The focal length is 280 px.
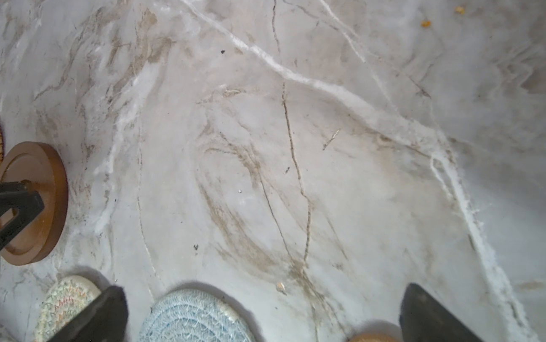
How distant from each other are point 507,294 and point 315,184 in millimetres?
97

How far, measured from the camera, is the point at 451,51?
14.3 centimetres

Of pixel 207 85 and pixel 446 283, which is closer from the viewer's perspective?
pixel 446 283

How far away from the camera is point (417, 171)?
150mm

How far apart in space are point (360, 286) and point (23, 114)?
364mm

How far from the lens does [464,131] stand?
0.14 metres

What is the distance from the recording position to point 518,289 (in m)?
0.14

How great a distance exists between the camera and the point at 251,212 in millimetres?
186

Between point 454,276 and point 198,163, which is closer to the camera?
point 454,276

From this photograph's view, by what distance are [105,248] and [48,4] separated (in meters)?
0.26

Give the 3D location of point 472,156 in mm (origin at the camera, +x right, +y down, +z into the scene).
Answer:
(96, -7, 141)

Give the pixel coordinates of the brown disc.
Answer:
(45,192)

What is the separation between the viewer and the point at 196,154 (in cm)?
20.4

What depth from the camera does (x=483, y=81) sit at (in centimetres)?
13.8

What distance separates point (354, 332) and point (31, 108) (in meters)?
0.36

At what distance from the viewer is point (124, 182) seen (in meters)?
0.23

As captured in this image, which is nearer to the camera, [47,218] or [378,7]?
[378,7]

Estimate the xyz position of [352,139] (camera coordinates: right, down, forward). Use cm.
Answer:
(4.5, -1.7, 16.2)
